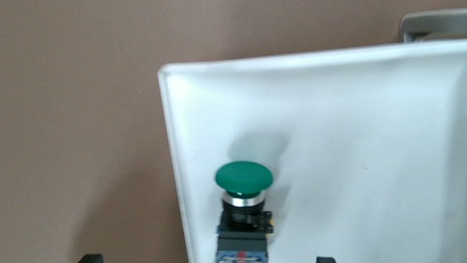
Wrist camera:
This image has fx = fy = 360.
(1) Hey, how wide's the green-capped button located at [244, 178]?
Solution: 0.037 m.
